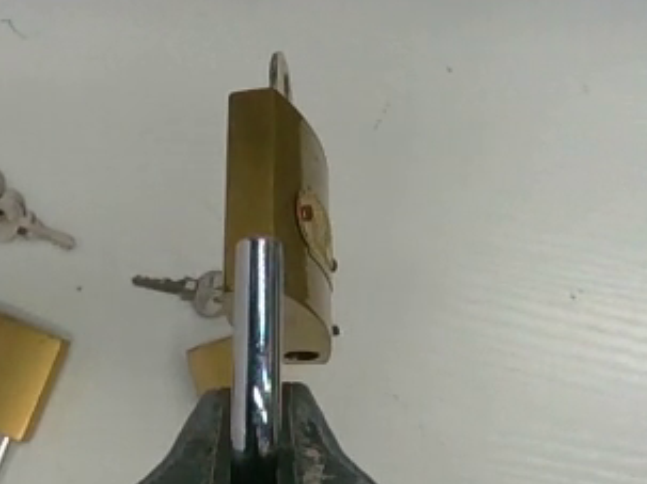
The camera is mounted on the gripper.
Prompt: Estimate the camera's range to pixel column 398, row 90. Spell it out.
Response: Three hundred fifty-two millimetres.

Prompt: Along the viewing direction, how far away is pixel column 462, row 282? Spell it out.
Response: Three hundred twenty-nine millimetres.

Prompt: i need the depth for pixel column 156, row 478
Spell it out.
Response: Ninety-six millimetres.

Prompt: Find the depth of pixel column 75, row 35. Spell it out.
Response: Three hundred seventy-eight millimetres.

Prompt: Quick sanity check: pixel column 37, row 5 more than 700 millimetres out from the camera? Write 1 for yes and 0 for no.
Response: 0

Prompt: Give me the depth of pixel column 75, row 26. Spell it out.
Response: Three hundred eighty millimetres.

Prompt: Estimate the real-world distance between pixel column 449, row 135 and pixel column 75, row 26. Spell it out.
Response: One hundred seventy-seven millimetres.

